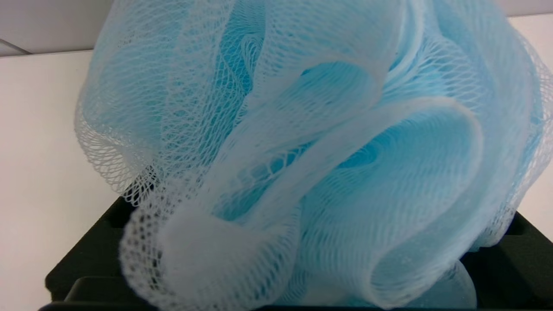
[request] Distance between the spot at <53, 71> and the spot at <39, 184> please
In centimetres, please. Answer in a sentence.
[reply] The segment joining the spot at <53, 71> and the spot at <39, 184> has a length of 5.9 cm.
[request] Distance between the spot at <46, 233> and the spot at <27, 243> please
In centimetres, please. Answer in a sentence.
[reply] The segment joining the spot at <46, 233> and the spot at <27, 243> has a length of 1.1 cm.
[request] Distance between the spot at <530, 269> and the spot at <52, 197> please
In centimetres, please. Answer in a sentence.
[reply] The segment joining the spot at <530, 269> and the spot at <52, 197> has a length of 19.4 cm.
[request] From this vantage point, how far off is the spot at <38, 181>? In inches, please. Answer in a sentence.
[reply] The camera sees the spot at <38, 181> at a depth of 5.7 in.
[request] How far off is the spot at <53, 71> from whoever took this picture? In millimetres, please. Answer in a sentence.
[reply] The z-distance from the camera to the spot at <53, 71> is 145 mm.
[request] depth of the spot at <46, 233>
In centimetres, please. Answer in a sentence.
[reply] The range from the camera to the spot at <46, 233> is 14.6 cm.
